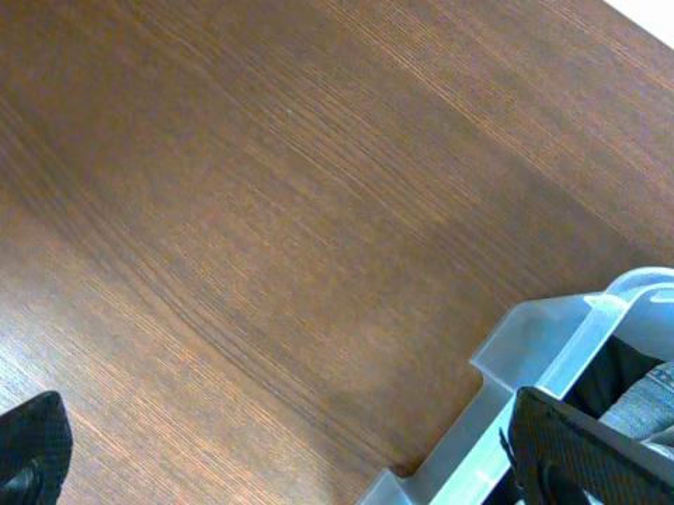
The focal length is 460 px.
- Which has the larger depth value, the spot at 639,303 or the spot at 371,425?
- The spot at 371,425.
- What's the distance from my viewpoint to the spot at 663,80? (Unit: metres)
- Approximately 0.392 m.
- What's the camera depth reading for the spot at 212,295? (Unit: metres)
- Approximately 0.349 m.
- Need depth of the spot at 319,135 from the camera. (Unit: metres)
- Approximately 0.365 m.
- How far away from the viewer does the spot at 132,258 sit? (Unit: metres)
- Approximately 0.345 m.
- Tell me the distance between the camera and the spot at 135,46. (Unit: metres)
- Approximately 0.358 m.
